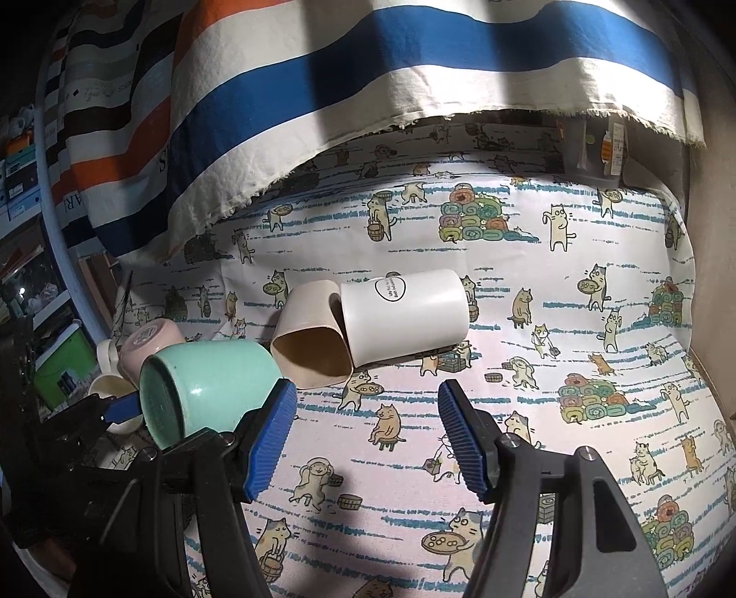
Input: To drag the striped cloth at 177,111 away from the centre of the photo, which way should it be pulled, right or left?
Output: left
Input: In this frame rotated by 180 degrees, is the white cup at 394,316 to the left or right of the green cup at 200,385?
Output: left
